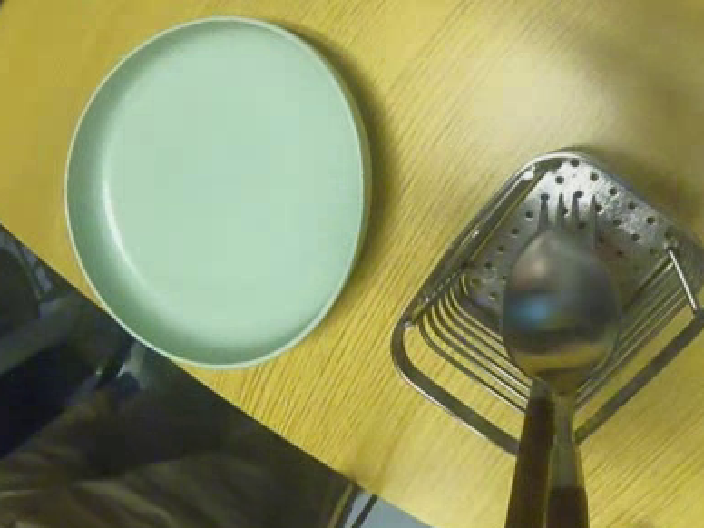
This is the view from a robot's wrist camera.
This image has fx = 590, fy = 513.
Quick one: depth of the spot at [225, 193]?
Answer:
32.5 centimetres.
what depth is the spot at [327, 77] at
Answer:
27.1 centimetres.
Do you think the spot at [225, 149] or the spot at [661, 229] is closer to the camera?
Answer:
The spot at [661, 229].
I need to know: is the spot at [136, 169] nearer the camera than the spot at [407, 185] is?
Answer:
No.
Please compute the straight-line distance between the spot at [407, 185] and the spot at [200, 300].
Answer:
14.4 centimetres.
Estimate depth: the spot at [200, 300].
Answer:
34.8 centimetres.
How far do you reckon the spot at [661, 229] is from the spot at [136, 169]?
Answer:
28.9 centimetres.
